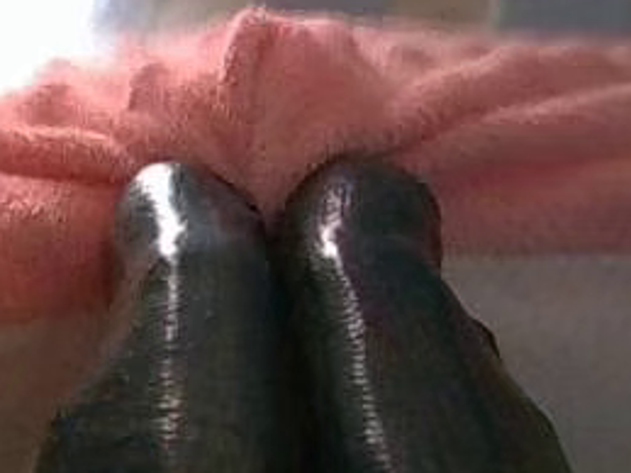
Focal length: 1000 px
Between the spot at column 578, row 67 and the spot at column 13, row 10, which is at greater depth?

The spot at column 13, row 10 is further.

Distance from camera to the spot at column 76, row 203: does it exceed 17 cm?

no

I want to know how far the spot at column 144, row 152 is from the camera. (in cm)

About 10.5 cm.

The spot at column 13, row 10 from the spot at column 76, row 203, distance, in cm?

93.0 cm or so.

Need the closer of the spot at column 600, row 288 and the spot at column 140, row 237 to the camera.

The spot at column 140, row 237 is closest.

